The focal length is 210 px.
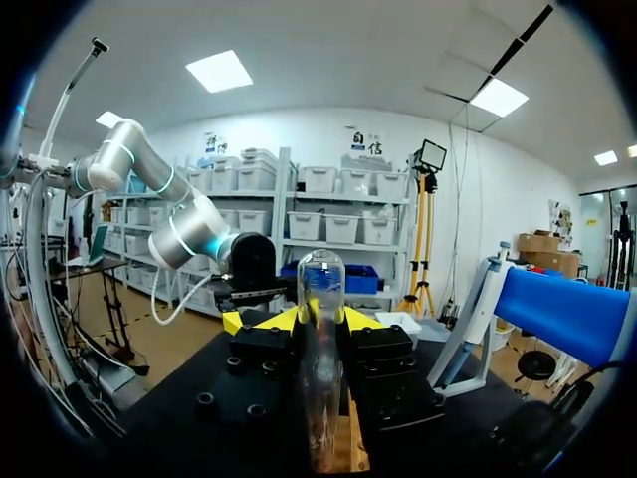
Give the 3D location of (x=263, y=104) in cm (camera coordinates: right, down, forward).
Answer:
(-77.6, -167.9, 228.6)

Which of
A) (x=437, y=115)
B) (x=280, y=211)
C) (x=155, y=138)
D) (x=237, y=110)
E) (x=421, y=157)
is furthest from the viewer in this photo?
(x=155, y=138)

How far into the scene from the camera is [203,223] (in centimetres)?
37.3

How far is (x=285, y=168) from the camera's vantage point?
1838mm

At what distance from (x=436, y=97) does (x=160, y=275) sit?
162.91 inches

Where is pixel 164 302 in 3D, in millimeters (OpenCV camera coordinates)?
(-2022, 884, 2014)

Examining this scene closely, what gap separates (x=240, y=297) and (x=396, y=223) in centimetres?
203.5

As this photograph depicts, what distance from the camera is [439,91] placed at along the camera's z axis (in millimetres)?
1631

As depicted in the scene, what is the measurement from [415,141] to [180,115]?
11.080 feet

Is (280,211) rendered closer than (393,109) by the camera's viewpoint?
Yes

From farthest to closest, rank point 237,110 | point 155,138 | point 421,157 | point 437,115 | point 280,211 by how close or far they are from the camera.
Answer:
point 155,138
point 237,110
point 437,115
point 280,211
point 421,157

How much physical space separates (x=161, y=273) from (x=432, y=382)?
312.5 centimetres

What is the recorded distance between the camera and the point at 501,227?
217.6 centimetres

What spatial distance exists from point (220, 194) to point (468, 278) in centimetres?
307.7

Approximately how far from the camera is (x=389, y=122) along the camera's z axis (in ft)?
7.509

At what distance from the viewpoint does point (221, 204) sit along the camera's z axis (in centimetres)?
230.9

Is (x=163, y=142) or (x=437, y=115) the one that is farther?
(x=163, y=142)

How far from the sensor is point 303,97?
7.055 ft

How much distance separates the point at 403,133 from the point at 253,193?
1915 mm

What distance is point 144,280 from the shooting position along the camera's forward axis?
6.691ft

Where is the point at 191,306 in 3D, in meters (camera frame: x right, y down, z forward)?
(-1.498, 0.834, 1.953)

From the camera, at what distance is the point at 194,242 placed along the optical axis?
36.9 cm
